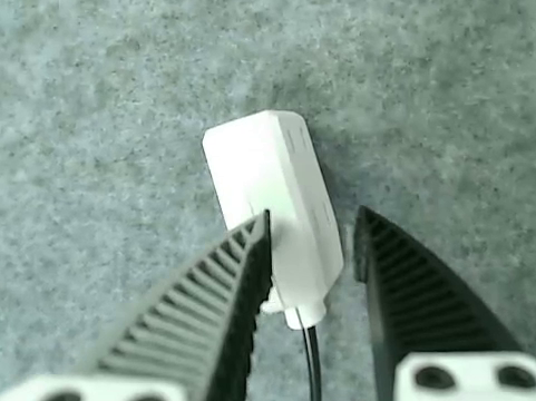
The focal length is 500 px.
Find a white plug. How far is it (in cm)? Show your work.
Pixel: (264, 167)
Edges: (248, 116), (312, 325)
Apparent span = √((312 − 248)² + (325 − 116)²) = 219 px
Real span ≈ 5.9 cm
Distance = focal length × real span ÷ apparent span = 500 × 5.9 ÷ 219 = 13.5 cm
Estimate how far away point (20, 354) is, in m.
0.153
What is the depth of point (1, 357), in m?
0.153
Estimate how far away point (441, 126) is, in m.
0.149
